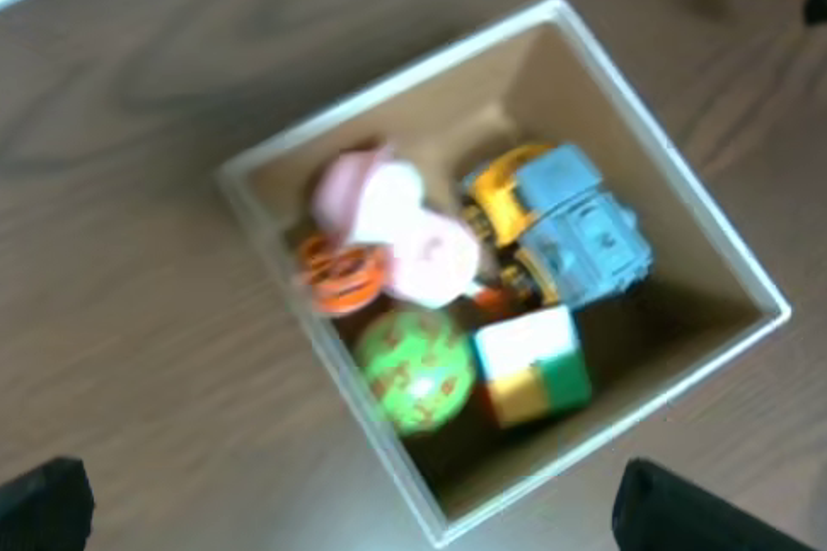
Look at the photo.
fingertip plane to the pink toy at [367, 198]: 20.1 cm
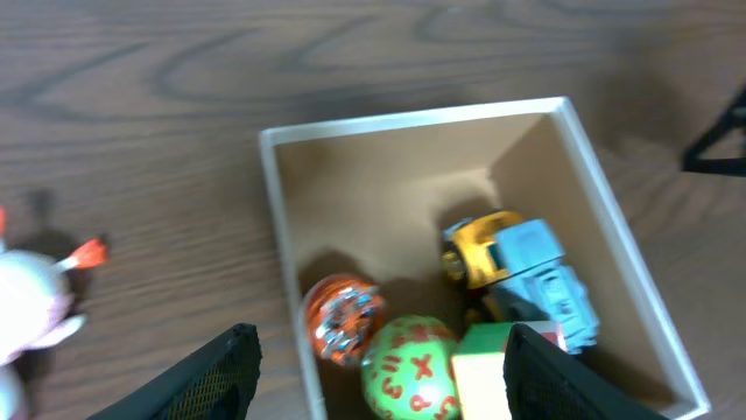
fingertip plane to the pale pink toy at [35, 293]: 8.8 cm
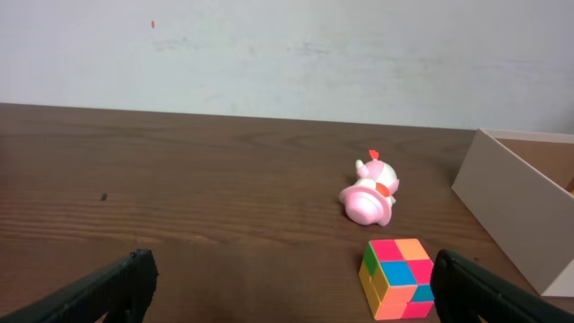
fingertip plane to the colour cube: 10.9 cm
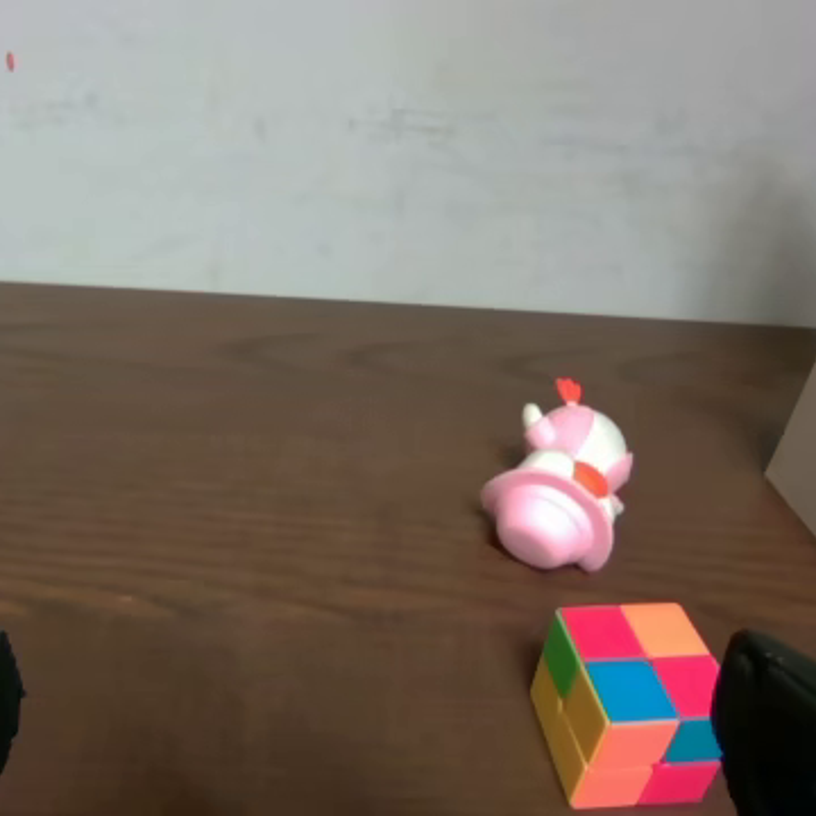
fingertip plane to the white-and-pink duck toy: 21.6 cm
